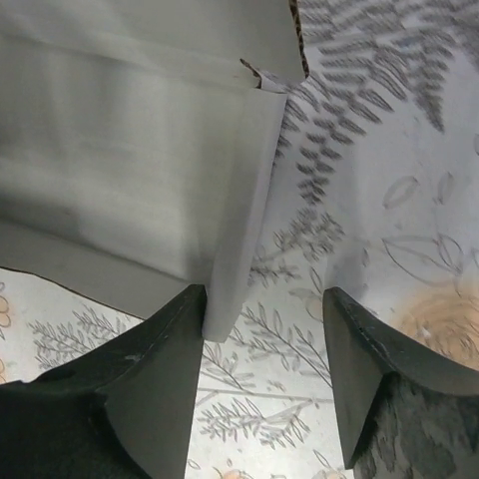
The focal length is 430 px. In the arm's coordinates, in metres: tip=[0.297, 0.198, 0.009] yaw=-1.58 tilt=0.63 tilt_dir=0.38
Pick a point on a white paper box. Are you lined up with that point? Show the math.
White paper box: pixel (112, 102)
Where the gripper would land if it went straight down: (272, 287)
Gap right in the image ≈ -0.057 m
Gap up in the image ≈ 0.065 m
Image right, in the arm's axes = (cos(yaw), sin(yaw)) = (cos(-1.58), sin(-1.58)) = (-0.009, -1.000)
Image up, in the arm's axes = (-sin(yaw), cos(yaw)) = (1.000, -0.009)
Move = gap right · image right + gap up · image up = -0.057 · (-0.009, -1.000) + 0.065 · (1.000, -0.009) = (0.066, 0.056) m
New position = tip + move = (0.297, 0.198) + (0.066, 0.056) = (0.363, 0.254) m
Length of the move = √(0.066² + 0.056²) = 0.087 m
Lined up (within 0.02 m)? 0.087 ≥ 0.02, so no
